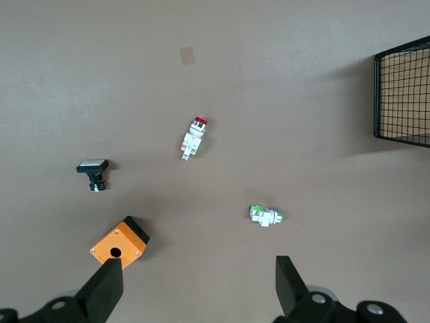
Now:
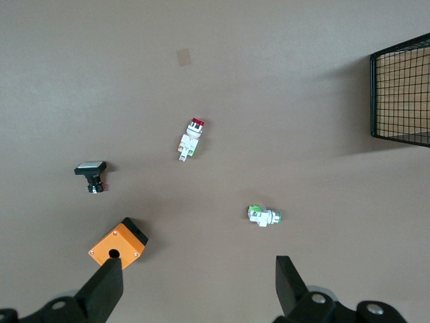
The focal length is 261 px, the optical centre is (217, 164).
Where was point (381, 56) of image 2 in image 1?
[386, 57]
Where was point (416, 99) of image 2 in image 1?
[421, 100]
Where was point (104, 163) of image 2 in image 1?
[106, 162]
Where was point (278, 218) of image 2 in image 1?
[280, 218]
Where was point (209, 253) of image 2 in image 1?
[211, 252]
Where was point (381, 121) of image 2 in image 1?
[385, 122]
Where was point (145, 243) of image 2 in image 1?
[146, 242]
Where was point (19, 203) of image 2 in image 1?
[21, 201]
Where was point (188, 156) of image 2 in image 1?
[191, 155]
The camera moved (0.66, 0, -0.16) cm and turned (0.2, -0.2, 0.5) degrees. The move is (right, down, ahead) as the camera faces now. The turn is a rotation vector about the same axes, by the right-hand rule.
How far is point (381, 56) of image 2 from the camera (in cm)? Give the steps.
Same point in image 1: (386, 57)
Lens distortion: small
With the camera's turn undone = (386, 57) rotated by (-0.2, 0.2, -0.5) degrees = (386, 56)
Shift in x = 386 - 381 = 5 px, too small to triangulate
Depth: about 47.5 cm
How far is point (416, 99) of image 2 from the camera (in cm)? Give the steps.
Same point in image 1: (421, 100)
Lens distortion: small
With the camera's turn undone = (421, 100) rotated by (-0.2, 0.2, -0.5) degrees = (422, 99)
Shift in x = 422 - 416 = 6 px, too small to triangulate
Depth: about 48.8 cm
